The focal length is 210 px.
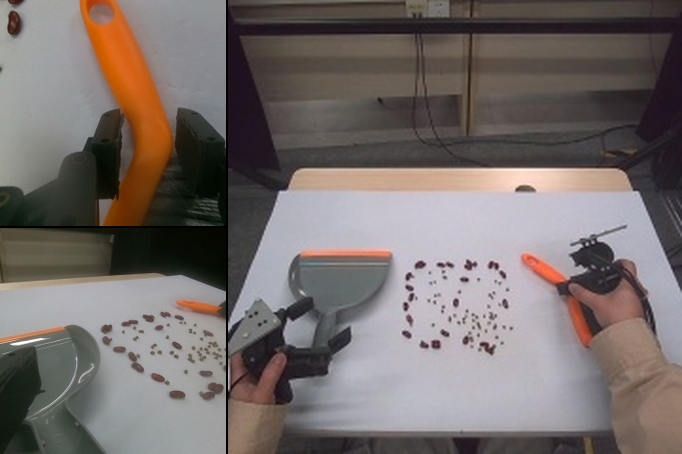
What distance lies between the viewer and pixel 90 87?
125 millimetres

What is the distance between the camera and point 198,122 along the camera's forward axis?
3.03 inches

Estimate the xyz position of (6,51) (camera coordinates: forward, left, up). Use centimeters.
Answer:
(14.0, 7.0, 4.1)

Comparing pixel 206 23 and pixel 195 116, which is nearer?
pixel 195 116

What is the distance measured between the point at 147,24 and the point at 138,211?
0.108 metres

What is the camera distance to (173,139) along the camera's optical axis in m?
0.095

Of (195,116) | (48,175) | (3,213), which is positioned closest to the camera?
(3,213)

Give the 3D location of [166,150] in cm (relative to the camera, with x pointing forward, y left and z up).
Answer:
(8.5, -2.3, -1.6)

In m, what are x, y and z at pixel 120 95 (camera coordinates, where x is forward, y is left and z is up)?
(0.094, -0.003, 0.008)

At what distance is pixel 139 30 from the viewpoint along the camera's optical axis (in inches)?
5.08

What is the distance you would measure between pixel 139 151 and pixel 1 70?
106mm

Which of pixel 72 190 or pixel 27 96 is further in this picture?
pixel 27 96

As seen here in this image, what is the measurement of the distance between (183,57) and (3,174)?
0.126m

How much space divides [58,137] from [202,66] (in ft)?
0.309

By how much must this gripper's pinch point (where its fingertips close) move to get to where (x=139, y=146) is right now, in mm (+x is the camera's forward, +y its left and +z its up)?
(-24, 7, -8)

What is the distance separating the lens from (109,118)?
0.087 meters

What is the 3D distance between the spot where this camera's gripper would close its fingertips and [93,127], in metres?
0.031

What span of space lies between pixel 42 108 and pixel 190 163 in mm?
91

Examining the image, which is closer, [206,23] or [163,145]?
[163,145]

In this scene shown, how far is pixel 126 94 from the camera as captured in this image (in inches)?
3.58

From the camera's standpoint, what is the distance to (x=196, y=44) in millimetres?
121

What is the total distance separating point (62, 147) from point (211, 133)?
8.2 centimetres

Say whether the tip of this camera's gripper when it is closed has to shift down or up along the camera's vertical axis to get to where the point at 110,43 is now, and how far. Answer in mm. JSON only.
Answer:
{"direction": "up", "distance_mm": 39}

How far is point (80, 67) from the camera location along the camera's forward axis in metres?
0.129

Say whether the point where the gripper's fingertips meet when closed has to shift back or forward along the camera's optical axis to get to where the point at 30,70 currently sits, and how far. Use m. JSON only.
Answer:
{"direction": "forward", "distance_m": 0.023}

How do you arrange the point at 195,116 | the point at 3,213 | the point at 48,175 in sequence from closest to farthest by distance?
the point at 3,213 < the point at 195,116 < the point at 48,175

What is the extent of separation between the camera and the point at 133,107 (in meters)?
0.090
